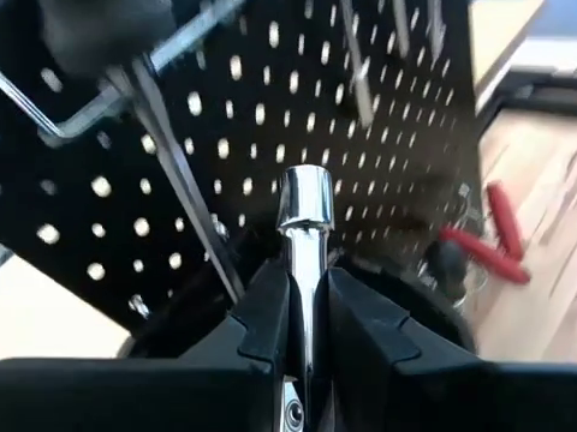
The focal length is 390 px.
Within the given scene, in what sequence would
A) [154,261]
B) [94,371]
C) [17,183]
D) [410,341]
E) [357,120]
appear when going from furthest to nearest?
[357,120]
[154,261]
[17,183]
[410,341]
[94,371]

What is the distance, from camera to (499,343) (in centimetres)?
40.4

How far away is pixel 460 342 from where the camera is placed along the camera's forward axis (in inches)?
5.02

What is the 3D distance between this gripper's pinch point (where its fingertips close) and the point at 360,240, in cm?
18.6

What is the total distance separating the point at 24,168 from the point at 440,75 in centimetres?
27.0

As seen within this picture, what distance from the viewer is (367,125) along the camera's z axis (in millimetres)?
249

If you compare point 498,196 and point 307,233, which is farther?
point 498,196

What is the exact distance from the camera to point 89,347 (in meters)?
0.613

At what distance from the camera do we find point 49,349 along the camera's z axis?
645 millimetres

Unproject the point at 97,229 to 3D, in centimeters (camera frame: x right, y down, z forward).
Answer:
(-7.6, 0.6, 15.1)

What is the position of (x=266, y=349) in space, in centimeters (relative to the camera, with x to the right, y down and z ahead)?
(-0.4, 2.2, 6.2)

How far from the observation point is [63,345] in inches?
25.21

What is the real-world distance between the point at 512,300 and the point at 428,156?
220 millimetres

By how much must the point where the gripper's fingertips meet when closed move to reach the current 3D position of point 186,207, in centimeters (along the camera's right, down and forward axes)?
(-4.2, -2.3, 3.2)

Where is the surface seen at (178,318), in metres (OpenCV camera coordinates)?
(-0.052, 0.049, 0.182)

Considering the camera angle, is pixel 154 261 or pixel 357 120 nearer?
pixel 154 261

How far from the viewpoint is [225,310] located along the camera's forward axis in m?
0.191

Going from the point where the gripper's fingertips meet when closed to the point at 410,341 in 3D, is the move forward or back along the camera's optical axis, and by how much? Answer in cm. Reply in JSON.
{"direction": "back", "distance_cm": 4.4}

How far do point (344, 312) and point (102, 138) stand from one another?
111 millimetres

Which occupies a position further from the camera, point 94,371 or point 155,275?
point 155,275

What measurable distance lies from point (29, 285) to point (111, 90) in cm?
85.5

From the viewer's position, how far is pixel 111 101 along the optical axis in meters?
0.138

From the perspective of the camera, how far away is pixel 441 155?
1.089 ft

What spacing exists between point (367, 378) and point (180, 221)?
127 mm

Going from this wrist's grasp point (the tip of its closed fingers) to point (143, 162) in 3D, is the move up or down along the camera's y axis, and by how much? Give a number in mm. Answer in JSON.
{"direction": "up", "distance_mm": 42}

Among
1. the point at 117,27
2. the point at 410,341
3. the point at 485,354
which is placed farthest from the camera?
the point at 485,354
